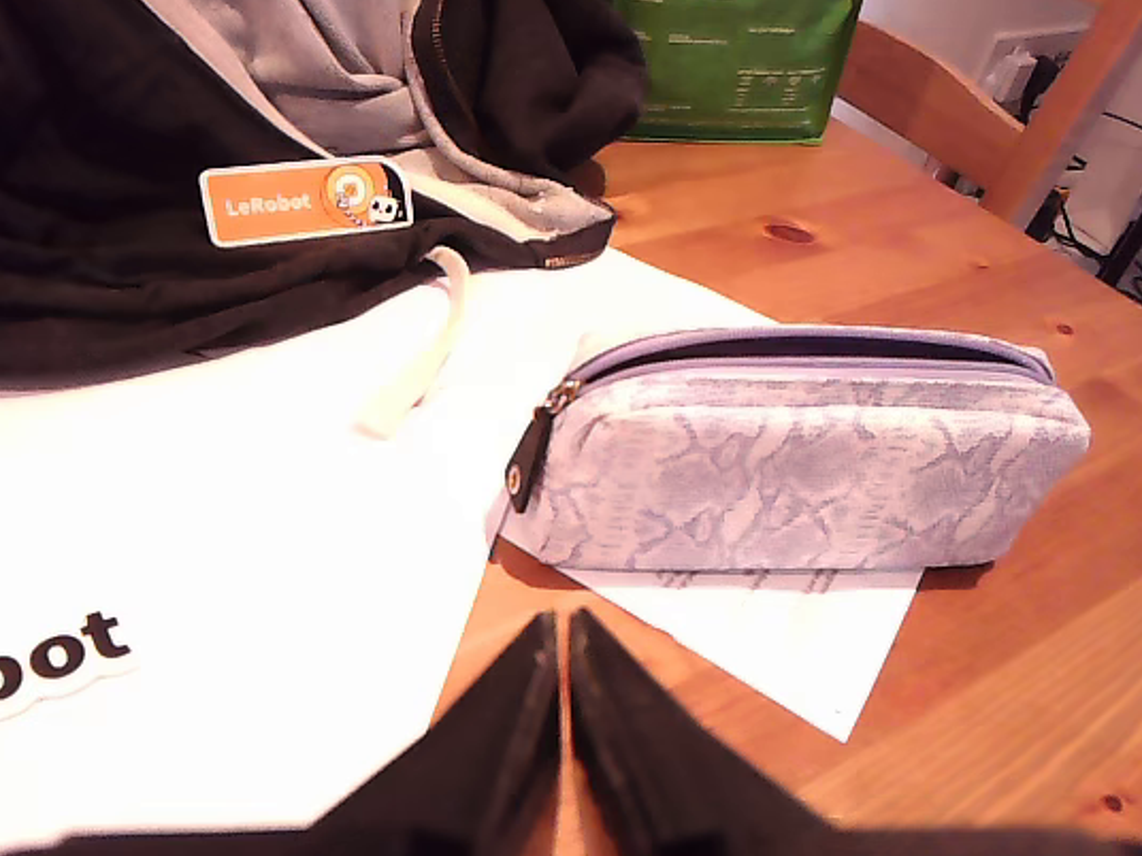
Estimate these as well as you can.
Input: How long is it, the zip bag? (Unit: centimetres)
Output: 18.8
